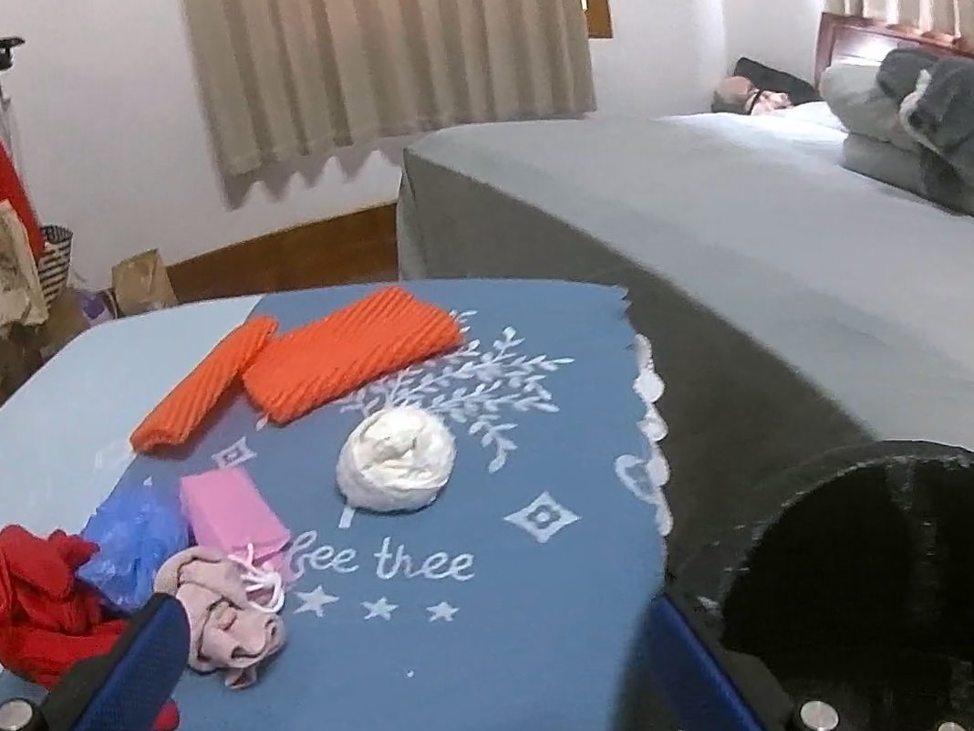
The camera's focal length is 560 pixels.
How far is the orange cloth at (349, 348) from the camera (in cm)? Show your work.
Real size ≈ 14.6 cm
Endpoints: (248, 394), (439, 308)
Apparent size = √((439 − 248)² + (394 − 308)²) = 209 px
Depth = focal length × real size / apparent size = 560 × 14.6 / 209 = 39.1 cm
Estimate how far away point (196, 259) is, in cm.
201.1
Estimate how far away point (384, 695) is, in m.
0.198
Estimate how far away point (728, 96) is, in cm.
202.1
